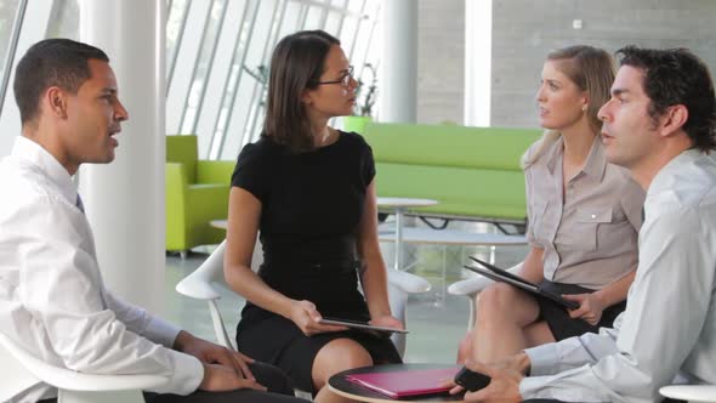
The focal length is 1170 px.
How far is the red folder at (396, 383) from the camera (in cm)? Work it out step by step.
Edge pixels: (347, 380), (459, 369)
Real size ≈ 26.6 cm
Size in the image = √((459 - 347)² + (380 - 369)²) = 113 px
Depth = focal length · real size / size in the image = 1170 · 26.6 / 113 = 275.4 cm
